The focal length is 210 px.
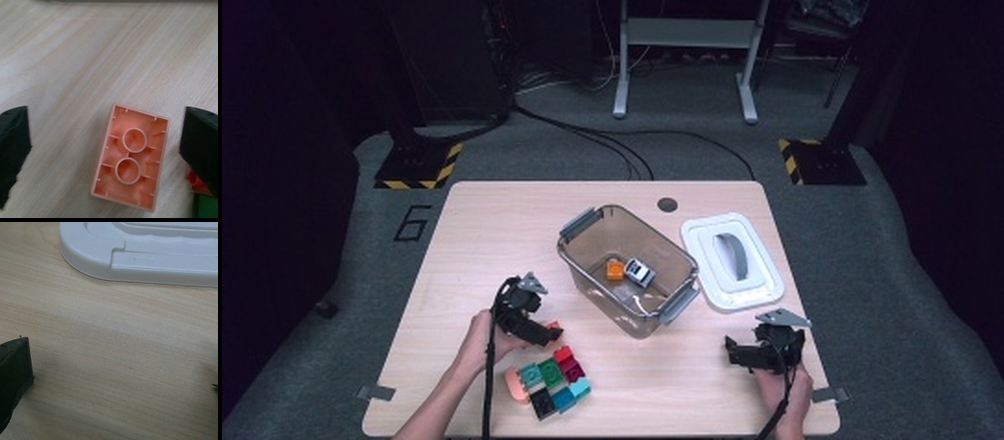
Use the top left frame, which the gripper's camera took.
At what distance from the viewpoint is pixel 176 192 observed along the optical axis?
0.131m

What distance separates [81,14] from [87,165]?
10.6 cm

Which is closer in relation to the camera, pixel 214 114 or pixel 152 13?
pixel 214 114

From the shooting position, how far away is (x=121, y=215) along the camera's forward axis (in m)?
0.122

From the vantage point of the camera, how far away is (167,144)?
137 mm

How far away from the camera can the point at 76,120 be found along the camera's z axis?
5.15 inches

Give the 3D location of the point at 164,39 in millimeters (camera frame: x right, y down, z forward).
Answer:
(40, -51, 157)

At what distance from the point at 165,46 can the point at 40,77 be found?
0.092 m

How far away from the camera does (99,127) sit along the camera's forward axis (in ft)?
0.434

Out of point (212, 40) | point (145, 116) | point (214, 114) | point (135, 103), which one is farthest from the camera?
point (212, 40)

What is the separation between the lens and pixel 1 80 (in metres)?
0.128

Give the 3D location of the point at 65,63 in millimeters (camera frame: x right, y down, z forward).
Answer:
(-29, -31, 139)

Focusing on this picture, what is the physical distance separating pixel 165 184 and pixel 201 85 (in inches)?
2.87

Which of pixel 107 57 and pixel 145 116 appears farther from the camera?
pixel 107 57

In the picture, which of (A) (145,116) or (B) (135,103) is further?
(B) (135,103)

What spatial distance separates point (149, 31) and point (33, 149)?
11.6 centimetres

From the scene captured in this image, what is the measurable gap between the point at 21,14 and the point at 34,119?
0.077 meters

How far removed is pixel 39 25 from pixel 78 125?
0.250ft

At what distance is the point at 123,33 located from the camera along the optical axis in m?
0.152

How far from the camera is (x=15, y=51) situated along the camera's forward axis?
13.5 centimetres

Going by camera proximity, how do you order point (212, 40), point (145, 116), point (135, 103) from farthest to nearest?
point (212, 40), point (135, 103), point (145, 116)

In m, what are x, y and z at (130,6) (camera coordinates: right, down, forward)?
(0.016, -0.078, 0.159)

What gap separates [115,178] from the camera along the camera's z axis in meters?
0.108
